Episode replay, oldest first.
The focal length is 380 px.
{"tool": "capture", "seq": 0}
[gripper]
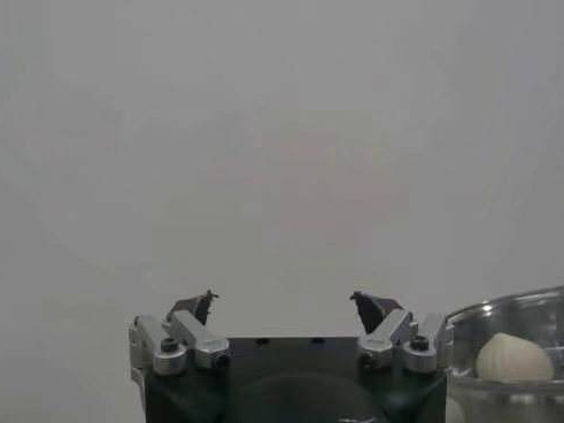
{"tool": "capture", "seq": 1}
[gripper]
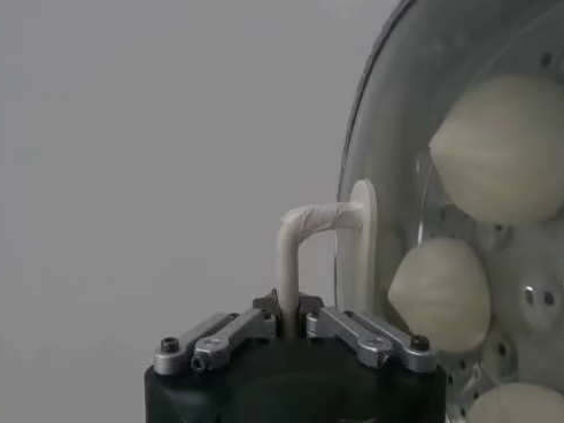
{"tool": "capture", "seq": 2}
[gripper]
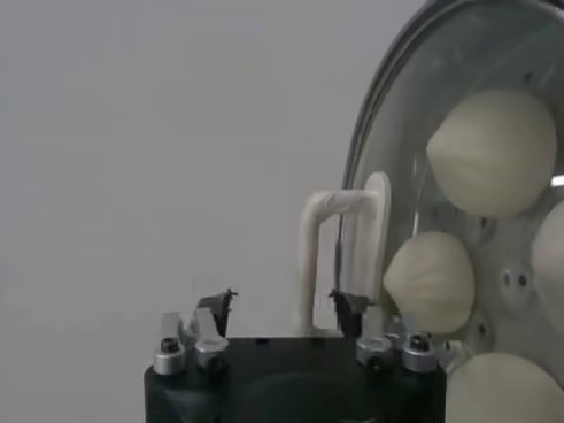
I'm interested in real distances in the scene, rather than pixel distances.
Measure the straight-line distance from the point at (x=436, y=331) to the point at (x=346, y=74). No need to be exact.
0.37 meters

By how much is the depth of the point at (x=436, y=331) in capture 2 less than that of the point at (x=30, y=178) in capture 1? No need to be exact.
0.18 meters

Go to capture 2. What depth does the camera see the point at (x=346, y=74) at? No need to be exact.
0.53 meters

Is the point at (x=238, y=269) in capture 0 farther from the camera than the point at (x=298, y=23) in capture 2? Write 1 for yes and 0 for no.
1

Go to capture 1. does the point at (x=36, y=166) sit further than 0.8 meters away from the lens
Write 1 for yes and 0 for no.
0

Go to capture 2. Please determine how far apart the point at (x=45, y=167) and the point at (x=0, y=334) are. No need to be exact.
0.24 meters

